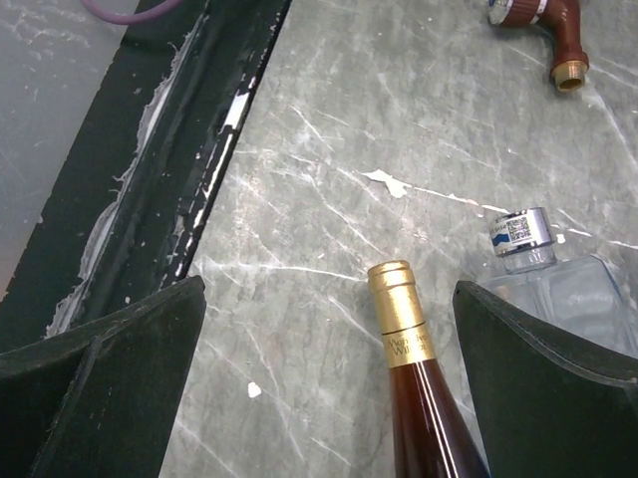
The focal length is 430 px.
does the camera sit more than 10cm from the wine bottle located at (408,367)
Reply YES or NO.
YES
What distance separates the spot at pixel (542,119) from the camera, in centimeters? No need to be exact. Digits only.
33
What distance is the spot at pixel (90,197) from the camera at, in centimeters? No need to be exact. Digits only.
33
